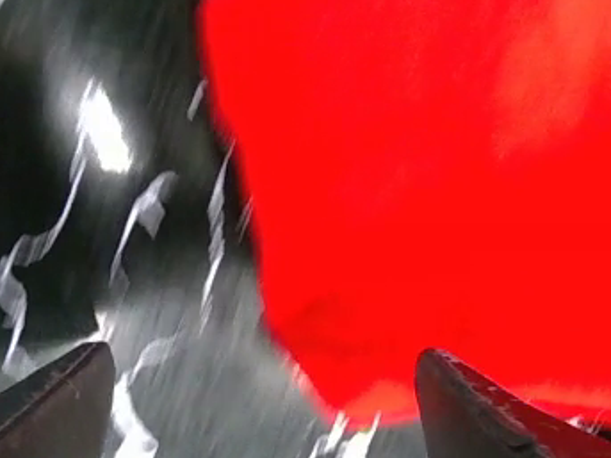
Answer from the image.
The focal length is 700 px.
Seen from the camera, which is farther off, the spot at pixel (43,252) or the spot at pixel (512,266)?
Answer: The spot at pixel (512,266).
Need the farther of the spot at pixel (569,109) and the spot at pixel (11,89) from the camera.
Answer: The spot at pixel (569,109).
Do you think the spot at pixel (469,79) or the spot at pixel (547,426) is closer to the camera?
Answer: The spot at pixel (547,426).
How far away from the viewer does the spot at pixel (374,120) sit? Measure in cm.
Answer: 16.3 cm.
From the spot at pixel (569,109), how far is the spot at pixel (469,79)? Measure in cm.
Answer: 3.0 cm.
